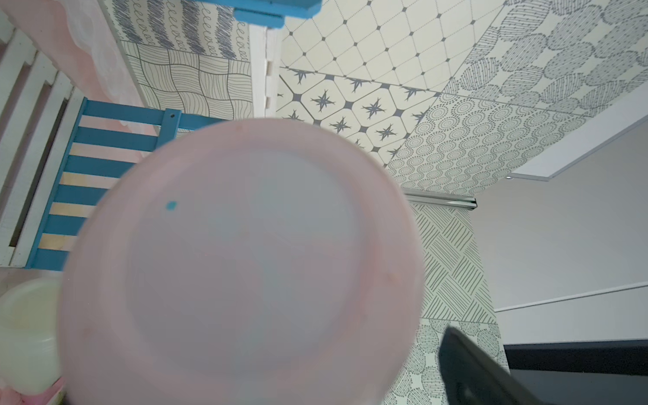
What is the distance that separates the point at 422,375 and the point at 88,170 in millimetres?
796

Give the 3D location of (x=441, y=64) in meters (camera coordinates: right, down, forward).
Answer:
(0.209, -0.234, 0.527)

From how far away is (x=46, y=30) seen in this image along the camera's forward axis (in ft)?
0.99

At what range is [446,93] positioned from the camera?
0.59m

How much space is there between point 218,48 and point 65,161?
295 mm

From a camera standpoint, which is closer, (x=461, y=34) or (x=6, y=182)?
(x=6, y=182)

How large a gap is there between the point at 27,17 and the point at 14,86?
7.7 cm

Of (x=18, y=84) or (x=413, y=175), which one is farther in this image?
(x=413, y=175)

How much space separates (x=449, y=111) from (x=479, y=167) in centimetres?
26.0

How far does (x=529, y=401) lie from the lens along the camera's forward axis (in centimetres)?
7.2

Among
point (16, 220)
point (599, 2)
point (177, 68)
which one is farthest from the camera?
point (177, 68)

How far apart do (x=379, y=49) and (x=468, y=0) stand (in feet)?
0.46

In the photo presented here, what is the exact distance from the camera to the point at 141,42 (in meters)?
0.48

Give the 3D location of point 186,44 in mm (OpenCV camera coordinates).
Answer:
(-246, -264, 482)

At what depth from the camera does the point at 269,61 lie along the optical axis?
0.15m

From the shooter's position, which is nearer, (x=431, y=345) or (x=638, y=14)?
(x=638, y=14)

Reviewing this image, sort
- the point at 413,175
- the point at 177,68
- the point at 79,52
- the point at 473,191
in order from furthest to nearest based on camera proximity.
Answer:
the point at 473,191 → the point at 413,175 → the point at 177,68 → the point at 79,52

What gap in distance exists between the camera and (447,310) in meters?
0.83

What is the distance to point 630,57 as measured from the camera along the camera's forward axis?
0.52 m

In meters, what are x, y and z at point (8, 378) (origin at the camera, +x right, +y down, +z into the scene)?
(-0.359, 0.187, 0.314)

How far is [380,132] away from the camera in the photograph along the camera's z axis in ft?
2.28

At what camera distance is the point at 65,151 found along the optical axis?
336 millimetres

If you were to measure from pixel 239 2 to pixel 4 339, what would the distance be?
15.61 inches
